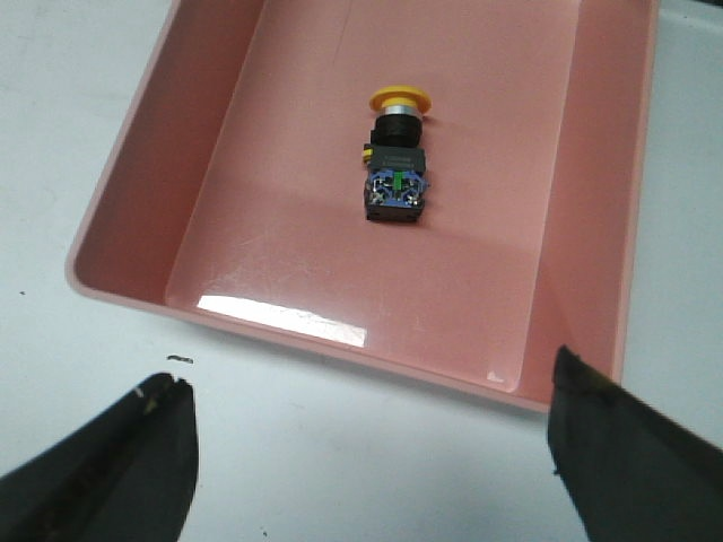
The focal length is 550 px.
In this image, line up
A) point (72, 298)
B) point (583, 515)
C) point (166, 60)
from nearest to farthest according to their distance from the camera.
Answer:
point (583, 515)
point (166, 60)
point (72, 298)

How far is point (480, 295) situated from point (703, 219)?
15.9 centimetres

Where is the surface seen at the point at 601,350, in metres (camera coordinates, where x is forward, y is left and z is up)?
(0.250, -0.109, -0.041)

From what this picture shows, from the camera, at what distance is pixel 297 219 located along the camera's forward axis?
352mm

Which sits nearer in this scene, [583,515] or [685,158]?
[583,515]

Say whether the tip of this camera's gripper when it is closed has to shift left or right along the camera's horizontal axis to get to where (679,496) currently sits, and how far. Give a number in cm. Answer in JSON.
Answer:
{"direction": "right", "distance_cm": 3.8}

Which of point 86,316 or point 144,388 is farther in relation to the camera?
point 86,316

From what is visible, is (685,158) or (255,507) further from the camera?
(685,158)

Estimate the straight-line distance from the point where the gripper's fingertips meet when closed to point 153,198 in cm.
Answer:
21.8

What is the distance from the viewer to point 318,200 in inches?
14.03

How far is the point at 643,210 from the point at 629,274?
0.142 meters

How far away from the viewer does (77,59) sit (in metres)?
0.374

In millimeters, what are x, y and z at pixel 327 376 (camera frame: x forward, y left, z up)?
(331, 18, -71)

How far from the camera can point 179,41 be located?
28.5 centimetres

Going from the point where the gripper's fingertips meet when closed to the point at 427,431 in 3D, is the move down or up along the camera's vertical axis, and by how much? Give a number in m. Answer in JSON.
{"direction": "down", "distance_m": 0.070}

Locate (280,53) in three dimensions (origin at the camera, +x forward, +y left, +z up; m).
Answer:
(0.379, 0.052, 0.138)

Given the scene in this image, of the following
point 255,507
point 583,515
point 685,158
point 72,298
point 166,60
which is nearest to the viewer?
point 583,515

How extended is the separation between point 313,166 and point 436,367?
0.490ft

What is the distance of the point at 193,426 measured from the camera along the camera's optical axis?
116 mm

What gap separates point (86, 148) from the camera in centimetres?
36.0

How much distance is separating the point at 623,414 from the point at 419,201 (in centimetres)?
24.7

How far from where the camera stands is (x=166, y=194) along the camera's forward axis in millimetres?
309

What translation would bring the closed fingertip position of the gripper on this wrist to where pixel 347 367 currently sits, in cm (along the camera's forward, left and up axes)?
(21.6, 0.9, -3.4)

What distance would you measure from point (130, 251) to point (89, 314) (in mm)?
78

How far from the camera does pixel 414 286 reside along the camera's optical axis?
1.138ft

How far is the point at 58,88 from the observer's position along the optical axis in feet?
1.209

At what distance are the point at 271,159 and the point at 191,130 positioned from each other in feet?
0.185
